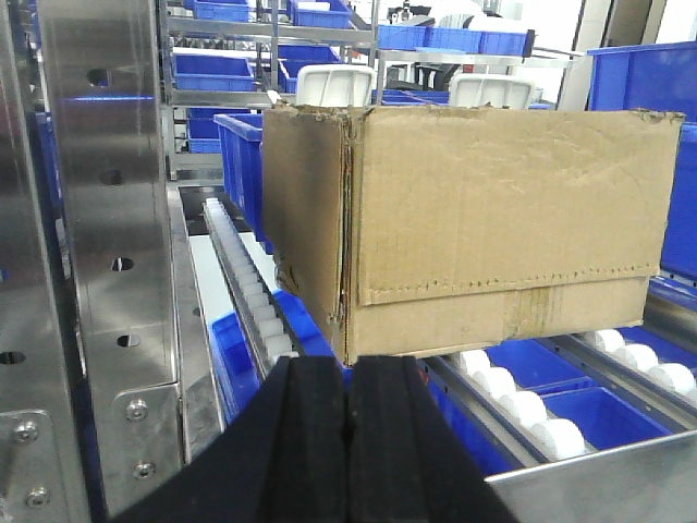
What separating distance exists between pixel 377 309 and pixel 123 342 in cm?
17.7

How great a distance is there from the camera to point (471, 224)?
40.9cm

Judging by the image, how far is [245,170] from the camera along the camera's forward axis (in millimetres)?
741

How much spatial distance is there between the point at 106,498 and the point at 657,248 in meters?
0.471

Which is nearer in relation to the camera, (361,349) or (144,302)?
(144,302)

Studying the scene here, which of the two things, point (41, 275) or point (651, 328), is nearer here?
point (41, 275)

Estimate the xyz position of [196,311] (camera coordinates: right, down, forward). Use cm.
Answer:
(-10.5, 5.6, 41.0)

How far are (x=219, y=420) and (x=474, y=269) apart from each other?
22.0cm

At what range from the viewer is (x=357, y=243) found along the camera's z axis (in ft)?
1.258

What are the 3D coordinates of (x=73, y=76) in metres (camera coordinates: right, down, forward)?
(-0.117, -0.072, 0.242)

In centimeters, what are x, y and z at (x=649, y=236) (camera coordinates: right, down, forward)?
(27.0, 0.0, 46.5)

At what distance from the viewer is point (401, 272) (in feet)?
1.304

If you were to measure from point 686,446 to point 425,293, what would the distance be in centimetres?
18.3

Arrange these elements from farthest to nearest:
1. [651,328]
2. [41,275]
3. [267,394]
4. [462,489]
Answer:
[651,328] > [41,275] > [267,394] > [462,489]

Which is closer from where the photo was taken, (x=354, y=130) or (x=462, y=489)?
(x=462, y=489)

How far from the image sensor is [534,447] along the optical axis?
34.8cm

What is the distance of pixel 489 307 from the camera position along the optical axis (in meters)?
0.433

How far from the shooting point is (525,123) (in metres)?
0.403

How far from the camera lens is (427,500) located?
6.9 cm

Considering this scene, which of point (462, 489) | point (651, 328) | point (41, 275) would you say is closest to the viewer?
point (462, 489)

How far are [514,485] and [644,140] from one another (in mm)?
302

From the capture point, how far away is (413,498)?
0.070m

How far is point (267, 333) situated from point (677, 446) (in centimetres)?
32.7
